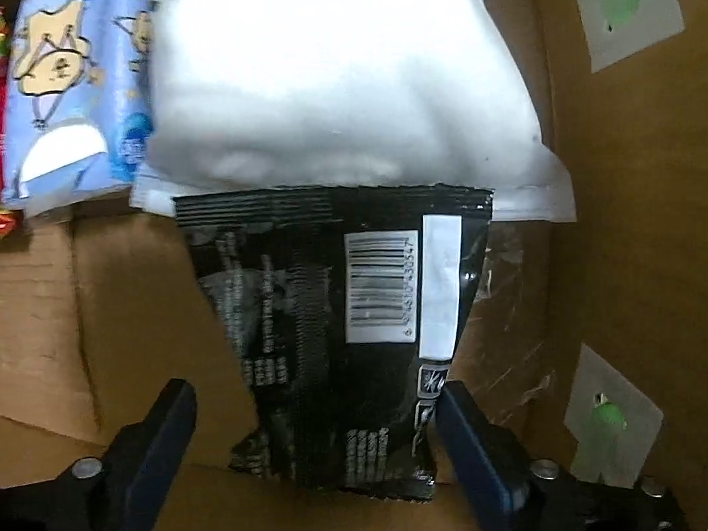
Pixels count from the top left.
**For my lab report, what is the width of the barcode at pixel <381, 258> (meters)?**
0.018 meters

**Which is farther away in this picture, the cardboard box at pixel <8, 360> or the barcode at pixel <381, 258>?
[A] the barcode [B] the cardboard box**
B

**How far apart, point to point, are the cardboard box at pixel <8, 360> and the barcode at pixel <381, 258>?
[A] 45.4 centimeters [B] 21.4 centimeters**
B

